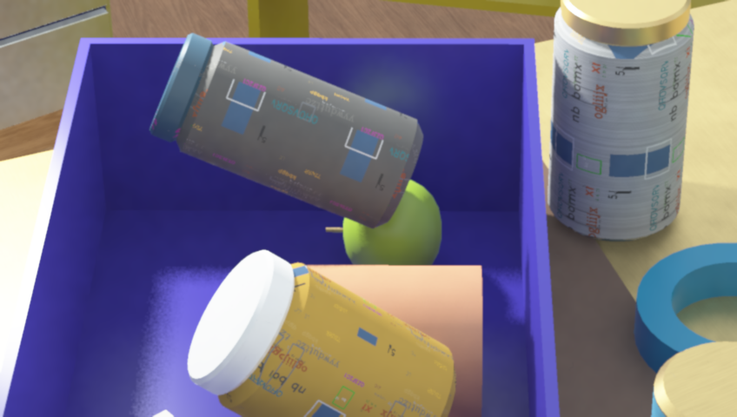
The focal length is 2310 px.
- What's the range from the camera to pixel (39, 176)? Answer in a sentence.
- It's about 1.43 metres away.
- What's the distance to the jar near (288, 131) from the camera position? Tell me briefly.
- 1.23 metres, roughly.
- Which of these is closer to the viewer: pixel (435, 9) or pixel (180, 312)? Answer in a sentence.
- Pixel (180, 312) is closest.
- Taking pixel (217, 197) as the reference, how far behind it is pixel (204, 23) in depth? Tell me briefly.
- About 1.97 metres.
- Estimate how far pixel (204, 23) lies from the jar near (288, 131) in the physical scene. Tell me briefly.
- Roughly 2.14 metres.
